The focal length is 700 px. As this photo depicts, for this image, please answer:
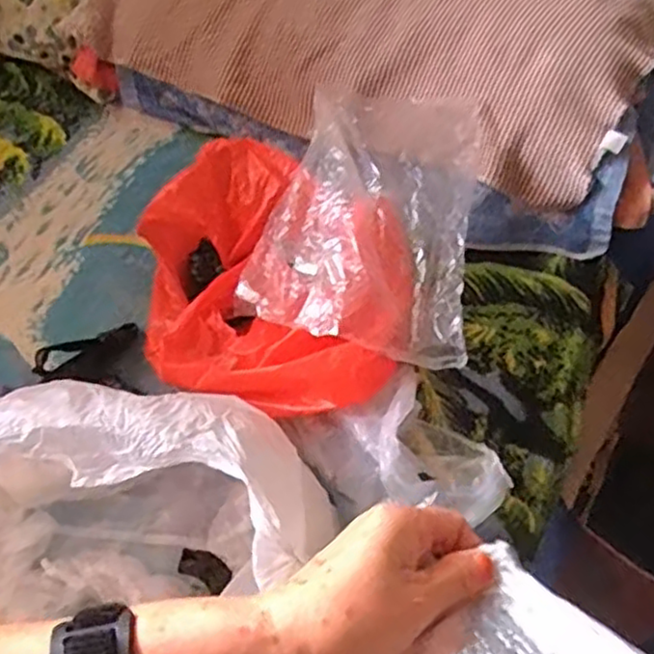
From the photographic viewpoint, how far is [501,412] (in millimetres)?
658

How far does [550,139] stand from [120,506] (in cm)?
54.3

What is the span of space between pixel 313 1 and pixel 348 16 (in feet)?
0.16

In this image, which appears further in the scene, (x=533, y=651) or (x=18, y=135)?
(x=18, y=135)

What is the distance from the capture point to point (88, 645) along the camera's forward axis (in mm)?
304

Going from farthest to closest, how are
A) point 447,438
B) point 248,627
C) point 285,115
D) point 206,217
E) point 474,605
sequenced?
1. point 285,115
2. point 206,217
3. point 447,438
4. point 474,605
5. point 248,627

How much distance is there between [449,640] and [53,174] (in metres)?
0.71

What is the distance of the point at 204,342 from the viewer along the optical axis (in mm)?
659

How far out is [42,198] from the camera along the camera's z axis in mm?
809

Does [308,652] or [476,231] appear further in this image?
[476,231]

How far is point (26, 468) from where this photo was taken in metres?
0.59

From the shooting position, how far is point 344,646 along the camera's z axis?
1.020 feet

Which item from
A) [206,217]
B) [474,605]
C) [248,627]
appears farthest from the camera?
[206,217]

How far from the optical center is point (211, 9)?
828 millimetres

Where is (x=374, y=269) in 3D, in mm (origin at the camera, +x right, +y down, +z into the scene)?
(42, -50, 608)

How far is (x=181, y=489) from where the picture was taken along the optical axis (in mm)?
626

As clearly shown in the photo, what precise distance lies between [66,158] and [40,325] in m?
0.23

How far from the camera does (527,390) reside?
0.67 metres

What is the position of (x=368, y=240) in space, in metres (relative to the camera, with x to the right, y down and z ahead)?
(0.037, -0.077, 0.618)

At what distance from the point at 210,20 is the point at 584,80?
0.43 meters

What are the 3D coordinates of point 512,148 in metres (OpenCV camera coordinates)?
(0.188, -0.181, 0.703)

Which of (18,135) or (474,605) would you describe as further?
(18,135)

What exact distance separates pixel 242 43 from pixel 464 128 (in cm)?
29.0
